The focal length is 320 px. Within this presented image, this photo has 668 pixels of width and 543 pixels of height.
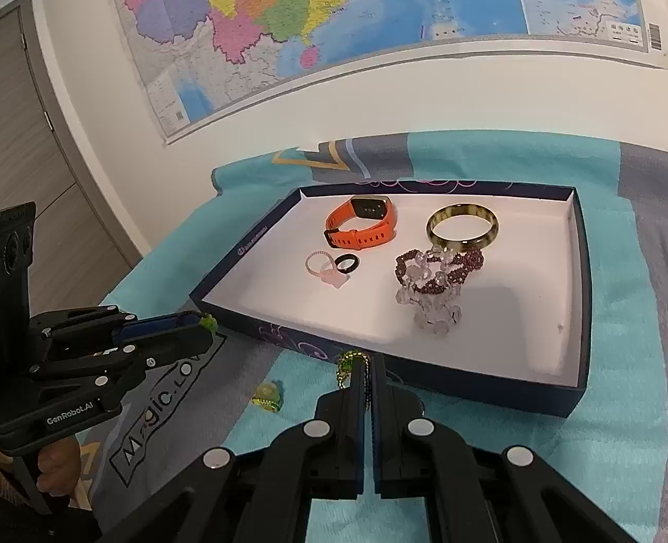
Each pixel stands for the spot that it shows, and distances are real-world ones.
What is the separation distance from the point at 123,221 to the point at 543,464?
62.09 inches

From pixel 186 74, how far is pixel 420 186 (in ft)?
1.744

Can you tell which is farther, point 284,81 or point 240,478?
point 284,81

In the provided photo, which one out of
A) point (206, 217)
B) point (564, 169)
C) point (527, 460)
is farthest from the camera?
point (206, 217)

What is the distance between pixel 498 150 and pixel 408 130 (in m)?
0.119

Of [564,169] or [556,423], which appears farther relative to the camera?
[564,169]

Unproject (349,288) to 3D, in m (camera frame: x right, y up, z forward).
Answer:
(0.012, -0.014, 0.248)

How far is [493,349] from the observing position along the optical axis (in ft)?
0.537

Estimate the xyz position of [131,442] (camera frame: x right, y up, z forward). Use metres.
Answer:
(-0.172, -0.137, 0.196)

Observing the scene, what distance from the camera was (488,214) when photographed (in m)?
0.247

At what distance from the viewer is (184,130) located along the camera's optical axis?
61.4 cm

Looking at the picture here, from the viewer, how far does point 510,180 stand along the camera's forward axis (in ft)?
1.006

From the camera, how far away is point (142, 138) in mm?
742

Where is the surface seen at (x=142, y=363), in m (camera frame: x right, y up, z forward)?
(-0.099, -0.045, 0.137)

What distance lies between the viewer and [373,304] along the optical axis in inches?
8.88

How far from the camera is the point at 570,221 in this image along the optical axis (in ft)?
0.680

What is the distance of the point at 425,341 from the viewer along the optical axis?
0.611ft

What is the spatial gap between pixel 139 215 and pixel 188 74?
85.3 cm

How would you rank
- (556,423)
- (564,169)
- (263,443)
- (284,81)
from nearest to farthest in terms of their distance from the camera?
(556,423)
(263,443)
(564,169)
(284,81)

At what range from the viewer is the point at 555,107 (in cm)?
24.4

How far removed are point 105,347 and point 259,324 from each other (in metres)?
0.109

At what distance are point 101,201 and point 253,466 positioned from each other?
1513 millimetres

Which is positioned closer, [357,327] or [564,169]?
[357,327]
